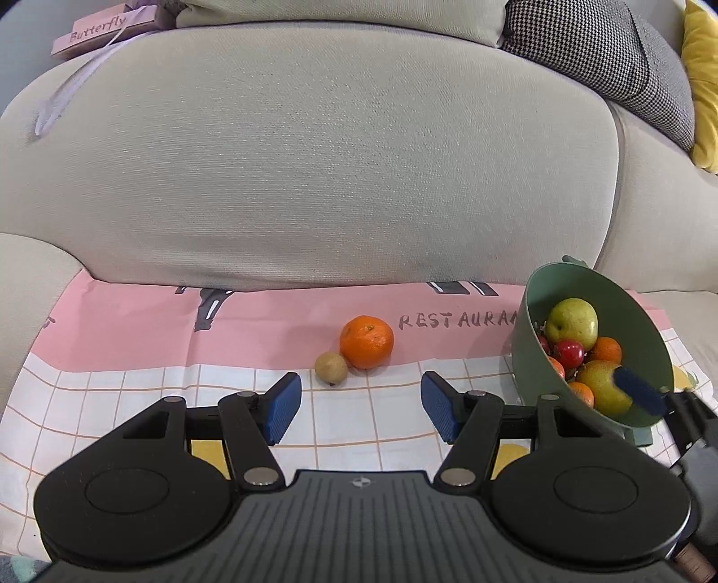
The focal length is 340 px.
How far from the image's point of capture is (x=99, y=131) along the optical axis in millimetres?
252

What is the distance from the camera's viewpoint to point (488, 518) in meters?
0.048

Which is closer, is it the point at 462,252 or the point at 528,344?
the point at 528,344

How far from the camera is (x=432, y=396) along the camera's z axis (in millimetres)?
124

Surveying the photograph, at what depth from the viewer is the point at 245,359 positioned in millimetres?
280

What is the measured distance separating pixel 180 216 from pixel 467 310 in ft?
1.078

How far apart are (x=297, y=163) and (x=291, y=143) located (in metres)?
0.022

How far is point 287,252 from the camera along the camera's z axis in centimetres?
35.5

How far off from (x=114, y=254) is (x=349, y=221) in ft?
0.954

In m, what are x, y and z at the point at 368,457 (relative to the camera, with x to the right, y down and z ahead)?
(0.004, 0.124, 0.239)

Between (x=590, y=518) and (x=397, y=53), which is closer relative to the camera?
(x=590, y=518)

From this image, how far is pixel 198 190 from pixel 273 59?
15.6 centimetres

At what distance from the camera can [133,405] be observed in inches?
9.20

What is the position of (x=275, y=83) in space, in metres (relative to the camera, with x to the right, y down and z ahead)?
(-0.087, -0.213, 0.276)

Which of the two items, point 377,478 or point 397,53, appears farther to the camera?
point 397,53

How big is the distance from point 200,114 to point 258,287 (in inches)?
8.04

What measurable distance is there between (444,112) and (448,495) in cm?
35.4

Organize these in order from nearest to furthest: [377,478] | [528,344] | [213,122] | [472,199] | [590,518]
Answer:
[590,518] → [377,478] → [528,344] → [213,122] → [472,199]

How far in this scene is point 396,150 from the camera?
12.61 inches

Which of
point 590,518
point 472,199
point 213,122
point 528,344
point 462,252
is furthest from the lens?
point 462,252

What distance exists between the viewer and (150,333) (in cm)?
28.7

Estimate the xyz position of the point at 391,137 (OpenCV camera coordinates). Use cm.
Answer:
(2.9, -16.3, 31.4)

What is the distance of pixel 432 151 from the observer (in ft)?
1.067
